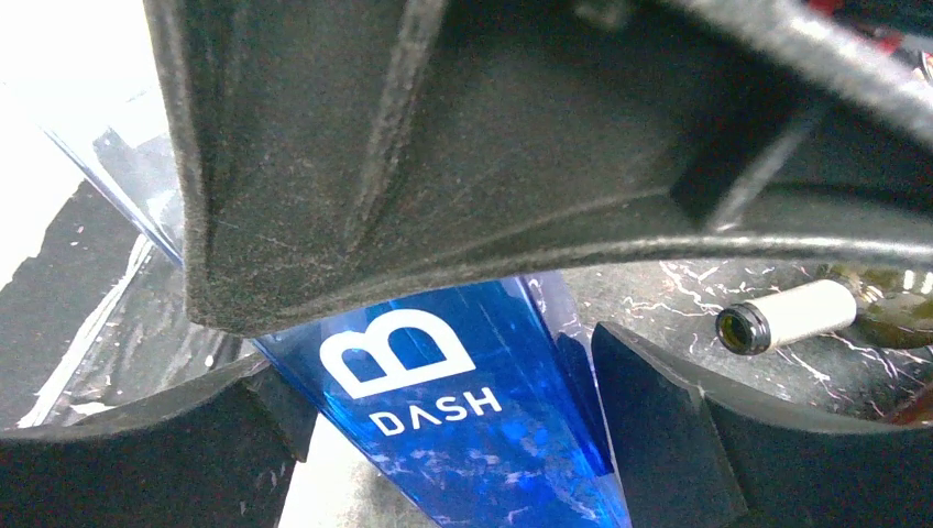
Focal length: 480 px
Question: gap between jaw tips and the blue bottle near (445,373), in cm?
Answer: 4.9 cm

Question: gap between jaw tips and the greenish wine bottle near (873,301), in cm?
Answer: 25.3 cm

